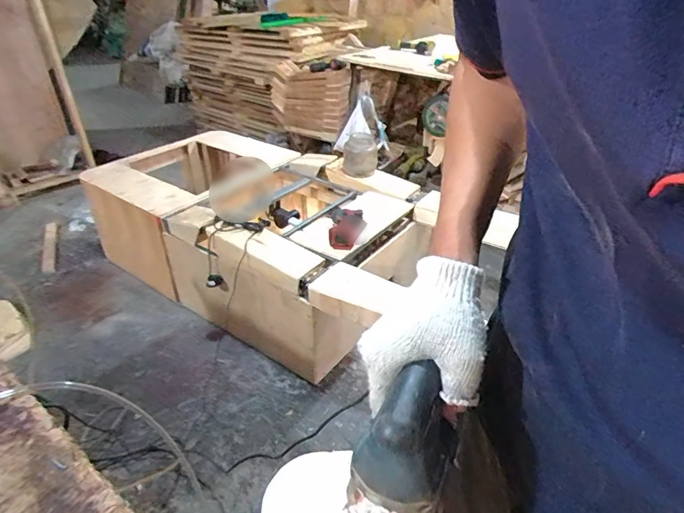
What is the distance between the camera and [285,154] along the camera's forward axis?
2484 millimetres

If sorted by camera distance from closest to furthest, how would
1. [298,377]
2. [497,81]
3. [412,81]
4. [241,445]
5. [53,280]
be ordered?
[497,81] < [241,445] < [298,377] < [53,280] < [412,81]

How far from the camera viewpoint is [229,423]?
133.7 cm

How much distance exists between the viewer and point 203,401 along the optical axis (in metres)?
1.394

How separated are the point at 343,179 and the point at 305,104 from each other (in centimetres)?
70.8

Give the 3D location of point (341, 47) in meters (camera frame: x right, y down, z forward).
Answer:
(0.000, -1.230, 2.581)

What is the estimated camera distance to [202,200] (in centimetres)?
166.0

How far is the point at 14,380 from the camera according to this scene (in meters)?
0.559

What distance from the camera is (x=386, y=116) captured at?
2.300 m

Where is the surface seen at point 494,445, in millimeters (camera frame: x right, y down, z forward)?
(145, 180, 414)

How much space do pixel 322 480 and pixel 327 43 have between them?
8.183ft

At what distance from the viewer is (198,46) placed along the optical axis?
211.7 cm

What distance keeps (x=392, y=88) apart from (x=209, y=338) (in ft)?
5.069

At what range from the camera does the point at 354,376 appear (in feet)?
4.798

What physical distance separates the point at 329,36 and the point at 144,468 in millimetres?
2326

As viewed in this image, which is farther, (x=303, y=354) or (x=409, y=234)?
(x=409, y=234)

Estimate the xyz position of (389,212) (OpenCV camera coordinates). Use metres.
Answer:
(0.170, -0.157, 1.566)

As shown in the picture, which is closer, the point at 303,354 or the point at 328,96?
the point at 303,354

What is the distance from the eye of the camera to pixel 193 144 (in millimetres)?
2134

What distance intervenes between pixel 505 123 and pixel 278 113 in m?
2.231

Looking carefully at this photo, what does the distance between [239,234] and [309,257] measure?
23.7cm

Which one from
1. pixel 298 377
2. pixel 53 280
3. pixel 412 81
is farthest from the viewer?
pixel 412 81

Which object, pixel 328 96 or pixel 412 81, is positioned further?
pixel 412 81
